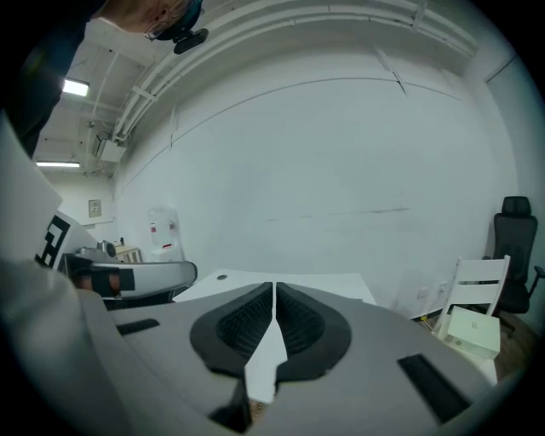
(1) Compute the depth of the surface at (301, 192) in camera coordinates. (in inches)
Solution: 33.6 inches.
(2) Tell me the distance from the camera to the surface at (249, 158). (in inches)
Solution: 37.2 inches.
(3) Report the depth value at the surface at (172, 233). (in inches)
Solution: 50.0 inches.
(4) In this image, is the surface at (303, 125) over 13 inches away from the camera? Return a boolean.
Solution: True
(5) How much depth separates the surface at (348, 155) from the surface at (153, 226) in inches?
Solution: 14.5 inches.
